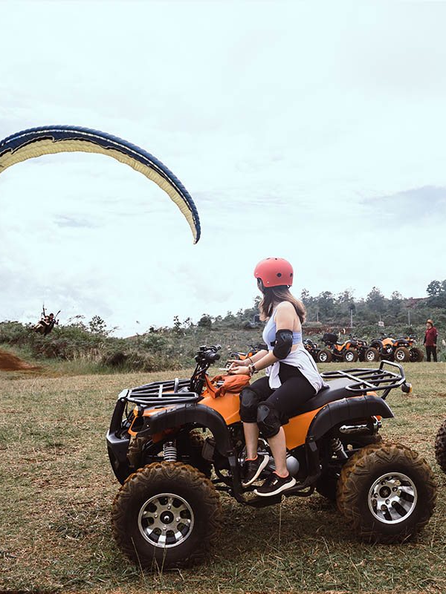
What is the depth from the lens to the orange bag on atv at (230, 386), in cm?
455.5
